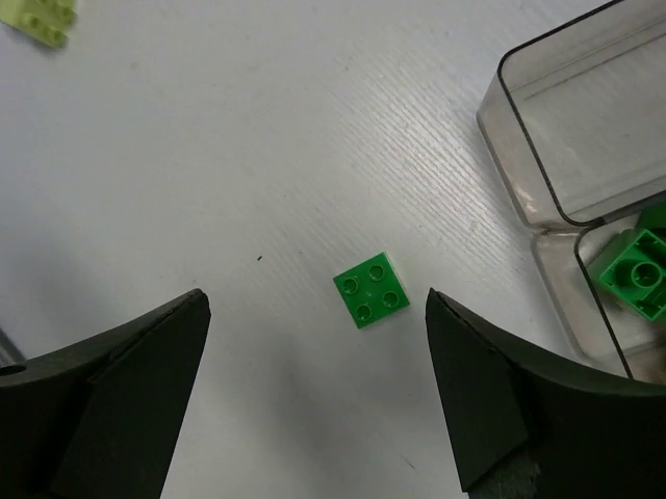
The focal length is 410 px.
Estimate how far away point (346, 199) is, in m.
0.24
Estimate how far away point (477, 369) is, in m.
0.10
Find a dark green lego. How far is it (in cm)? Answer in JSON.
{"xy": [370, 290], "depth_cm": 21.9}
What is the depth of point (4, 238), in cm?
28.7
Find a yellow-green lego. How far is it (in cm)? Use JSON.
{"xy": [45, 20], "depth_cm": 25.6}
